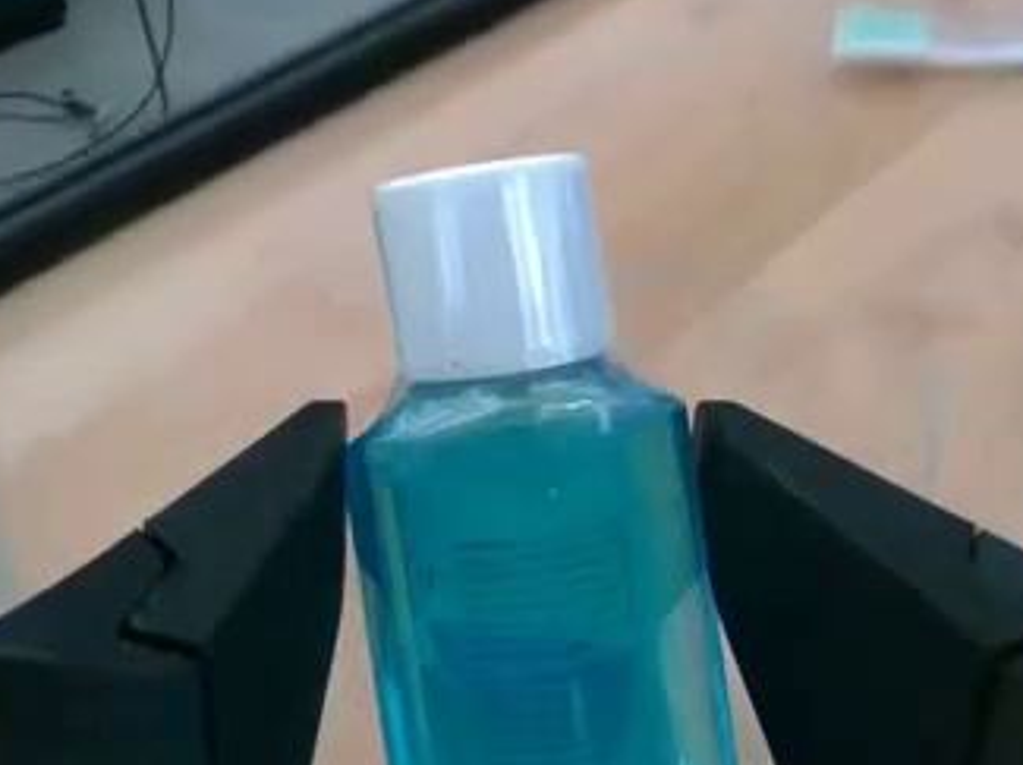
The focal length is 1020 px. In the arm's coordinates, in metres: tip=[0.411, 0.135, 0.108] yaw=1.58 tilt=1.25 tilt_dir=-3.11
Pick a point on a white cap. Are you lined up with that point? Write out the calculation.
White cap: pixel (489, 266)
Going straight down, the gripper lands at: (518, 436)
Gap right in the picture ≈ -0.002 m
Gap up in the picture ≈ 0.003 m
Picture right, in the arm's axes = (cos(yaw), sin(yaw)) = (cos(1.58), sin(1.58)) = (-0.009, 1.000)
Picture up, in the arm's axes = (-sin(yaw), cos(yaw)) = (-1.000, -0.009)
Move = gap right × picture right + gap up × picture up = -0.002 × (-0.009, 1.000) + 0.003 × (-1.000, -0.009) = (-0.003, -0.002) m
New position = tip + move = (0.411, 0.135) + (-0.003, -0.002) = (0.408, 0.133) m
Distance to move = √((-0.003)² + (-0.002)²) = 0.004 m
Lined up (within 0.02 m)? 0.004 < 0.02, so yes
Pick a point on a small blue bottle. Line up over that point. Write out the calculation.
Small blue bottle: pixel (517, 517)
Going straight down, the gripper lands at: (518, 436)
Gap right in the picture ≈ -0.001 m
Gap up in the picture ≈ -0.016 m
Picture right, in the arm's axes = (cos(yaw), sin(yaw)) = (cos(1.58), sin(1.58)) = (-0.009, 1.000)
Picture up, in the arm's axes = (-sin(yaw), cos(yaw)) = (-1.000, -0.009)
Move = gap right × picture right + gap up × picture up = -0.001 × (-0.009, 1.000) + (-0.016) × (-1.000, -0.009) = (0.016, -0.001) m
New position = tip + move = (0.411, 0.135) + (0.016, -0.001) = (0.427, 0.134) m
Distance to move = √(0.016² + (-0.001)²) = 0.016 m
Lined up before the move (within 0.02 m)? 0.016 < 0.02, so yes
